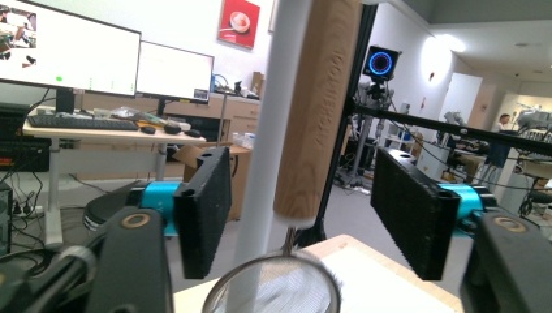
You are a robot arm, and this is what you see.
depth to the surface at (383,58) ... 3.9 feet.
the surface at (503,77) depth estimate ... 16.3 feet.
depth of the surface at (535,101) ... 15.2 feet.
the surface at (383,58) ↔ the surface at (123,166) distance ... 5.2 feet.
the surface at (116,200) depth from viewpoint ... 3.8 feet.
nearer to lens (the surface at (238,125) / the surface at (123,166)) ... The surface at (123,166).
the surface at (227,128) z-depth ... 9.2 feet.
